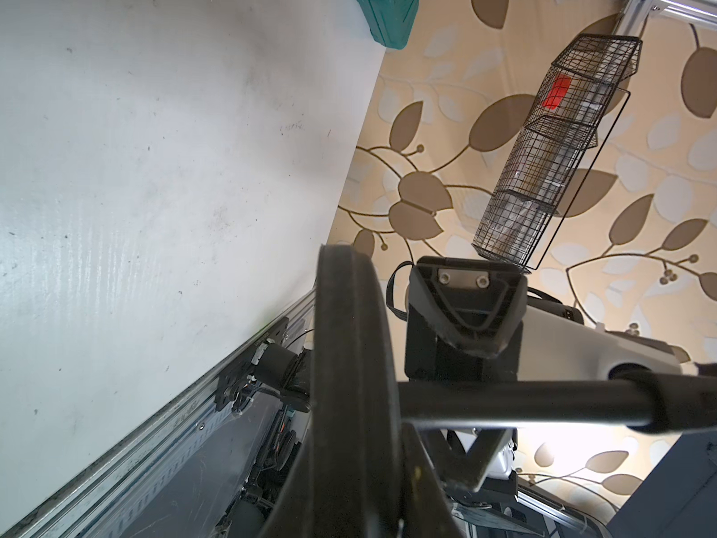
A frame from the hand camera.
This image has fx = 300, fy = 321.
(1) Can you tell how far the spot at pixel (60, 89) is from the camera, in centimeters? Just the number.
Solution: 14.6
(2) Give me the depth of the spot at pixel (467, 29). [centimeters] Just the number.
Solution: 61.5
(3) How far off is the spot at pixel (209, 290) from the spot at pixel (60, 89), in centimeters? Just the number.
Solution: 20.6
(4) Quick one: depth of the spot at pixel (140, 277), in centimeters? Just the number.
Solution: 23.2
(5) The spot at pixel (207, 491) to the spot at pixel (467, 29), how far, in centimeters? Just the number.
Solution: 97.9
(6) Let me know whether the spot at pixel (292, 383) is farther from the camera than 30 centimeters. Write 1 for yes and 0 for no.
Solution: 1
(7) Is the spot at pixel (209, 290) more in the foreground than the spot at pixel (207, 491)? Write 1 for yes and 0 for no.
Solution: 1
